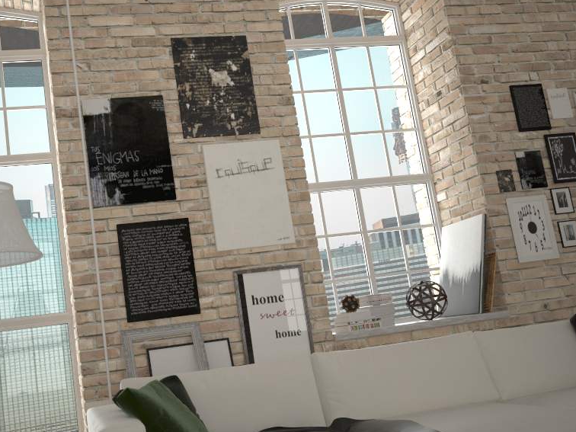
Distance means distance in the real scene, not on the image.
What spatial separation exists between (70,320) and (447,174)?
335 cm

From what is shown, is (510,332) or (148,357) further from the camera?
(148,357)

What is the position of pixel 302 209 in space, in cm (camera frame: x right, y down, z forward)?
(10, -5, 506)

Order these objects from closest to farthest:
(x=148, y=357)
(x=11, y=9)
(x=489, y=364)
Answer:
(x=489, y=364) → (x=148, y=357) → (x=11, y=9)

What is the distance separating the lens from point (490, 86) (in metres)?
5.80

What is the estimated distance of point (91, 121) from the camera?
15.3 feet

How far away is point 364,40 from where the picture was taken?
629 cm

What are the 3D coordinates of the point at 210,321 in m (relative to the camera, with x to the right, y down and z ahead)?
(-0.54, 0.73, 4.67)

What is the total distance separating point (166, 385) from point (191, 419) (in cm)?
39

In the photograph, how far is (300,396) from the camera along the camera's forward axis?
3388mm

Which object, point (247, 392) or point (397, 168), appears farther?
point (397, 168)

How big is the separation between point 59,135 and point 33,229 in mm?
905

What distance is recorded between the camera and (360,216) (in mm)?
5953

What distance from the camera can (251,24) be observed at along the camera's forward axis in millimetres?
5231

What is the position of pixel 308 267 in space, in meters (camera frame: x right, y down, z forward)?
(0.15, 0.38, 4.98)

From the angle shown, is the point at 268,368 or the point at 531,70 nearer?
the point at 268,368

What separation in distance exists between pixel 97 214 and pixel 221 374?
1.75 meters

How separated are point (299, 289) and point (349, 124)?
185cm

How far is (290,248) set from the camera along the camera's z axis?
16.3 feet

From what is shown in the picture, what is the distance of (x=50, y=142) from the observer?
17.1 ft

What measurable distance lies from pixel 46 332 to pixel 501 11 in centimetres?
455

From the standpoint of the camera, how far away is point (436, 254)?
6134 millimetres

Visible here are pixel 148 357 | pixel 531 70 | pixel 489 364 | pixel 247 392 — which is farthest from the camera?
pixel 531 70
